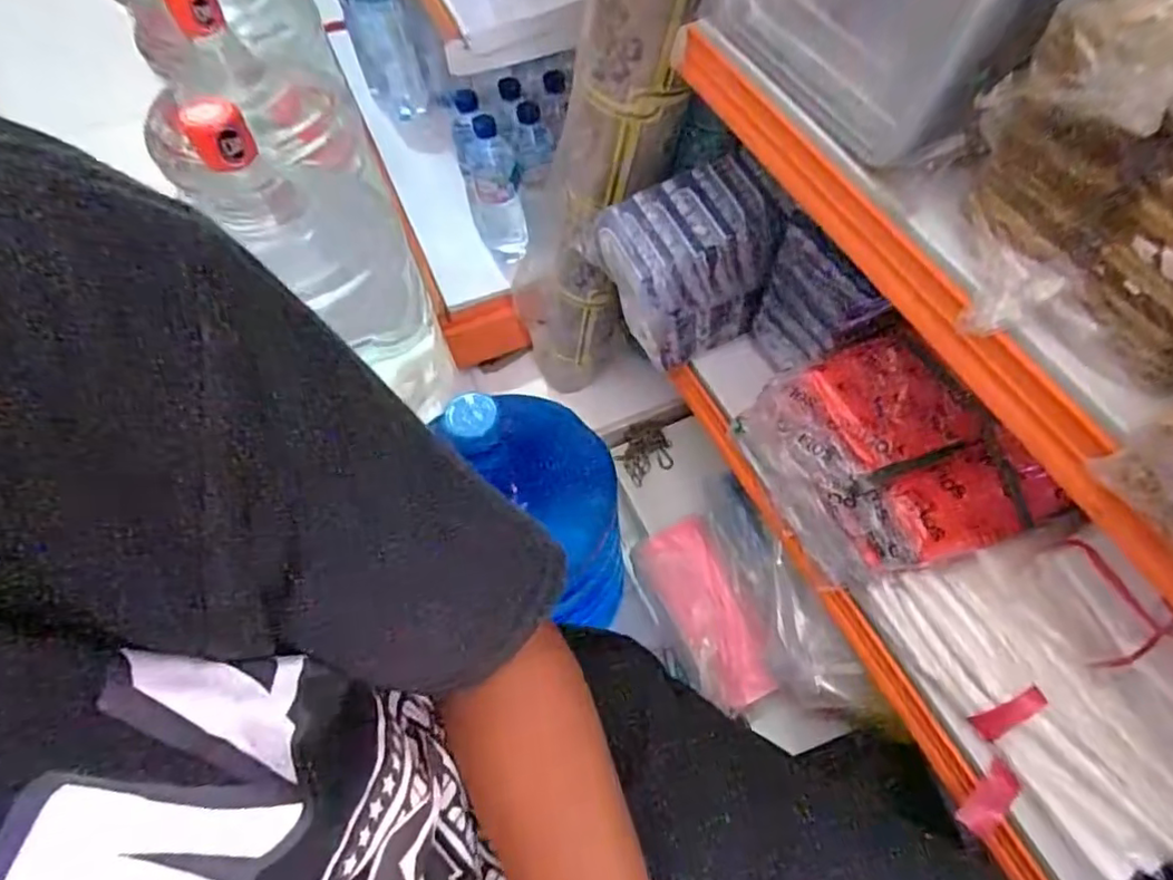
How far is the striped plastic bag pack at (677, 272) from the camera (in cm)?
72.7
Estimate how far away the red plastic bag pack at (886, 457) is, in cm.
63.4
